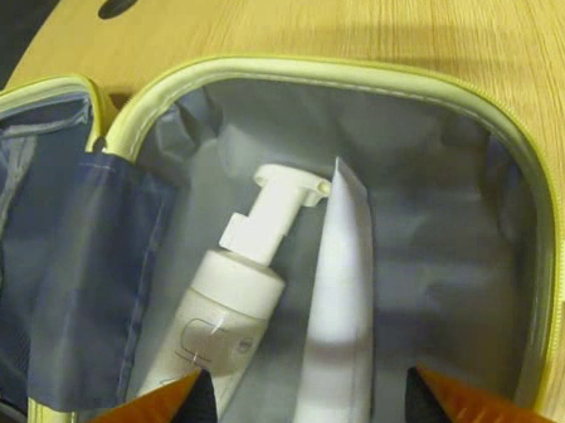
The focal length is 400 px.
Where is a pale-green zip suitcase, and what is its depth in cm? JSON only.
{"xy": [464, 197], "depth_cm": 19.3}
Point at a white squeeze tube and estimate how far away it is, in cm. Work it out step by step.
Location: (336, 310)
Endpoints: (311, 303), (374, 311)
Size in pixels = √((374 - 311)² + (311 - 303)²) = 64 px
Actual size ≈ 2.8 cm
Distance = focal length · actual size / size in pixels = 400 · 2.8 / 64 = 17.5 cm
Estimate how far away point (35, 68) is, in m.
0.362
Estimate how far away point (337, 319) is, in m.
0.164
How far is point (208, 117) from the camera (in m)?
0.222
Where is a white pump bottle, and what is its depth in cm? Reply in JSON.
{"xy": [227, 316], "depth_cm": 17.2}
